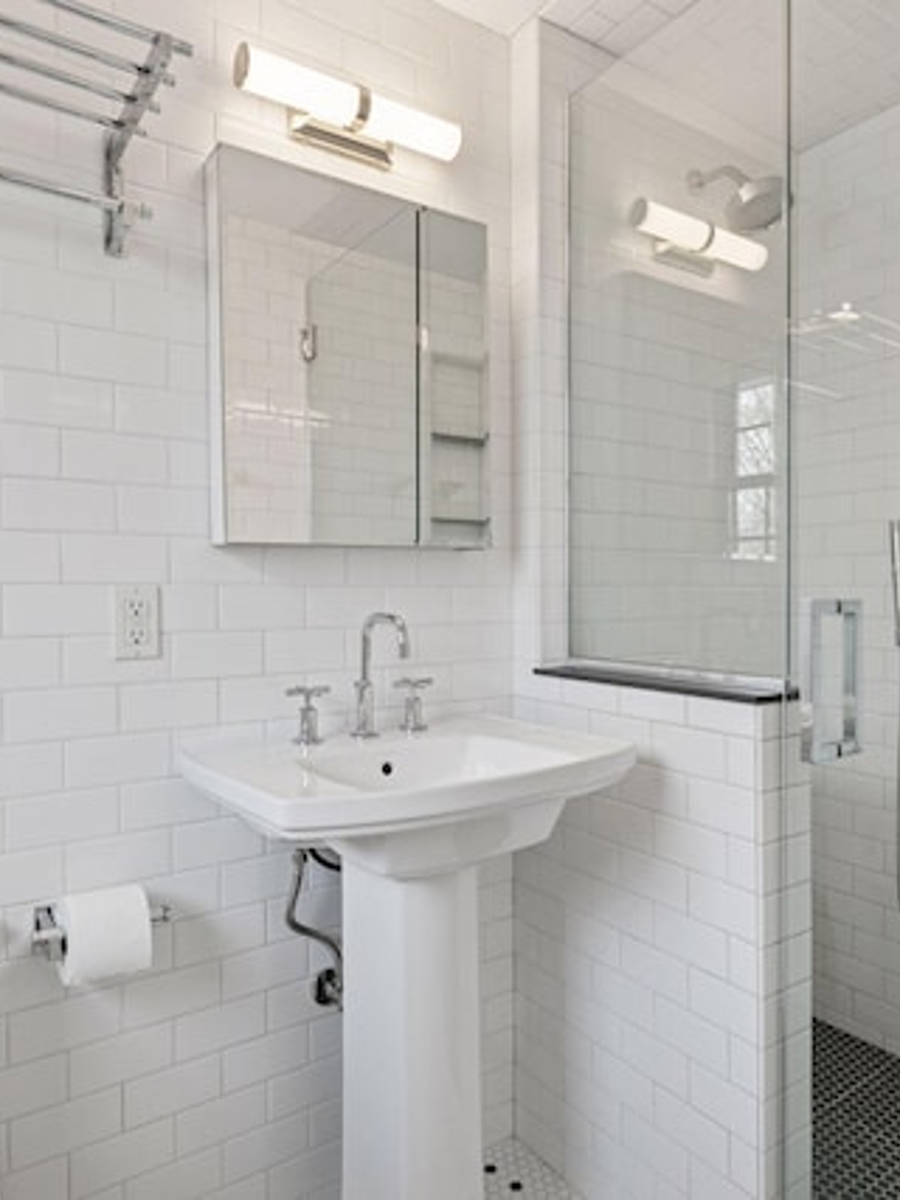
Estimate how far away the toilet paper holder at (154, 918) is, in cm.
137.9
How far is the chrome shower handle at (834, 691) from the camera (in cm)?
155.5
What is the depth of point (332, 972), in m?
1.65
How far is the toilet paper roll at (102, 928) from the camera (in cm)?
136.3
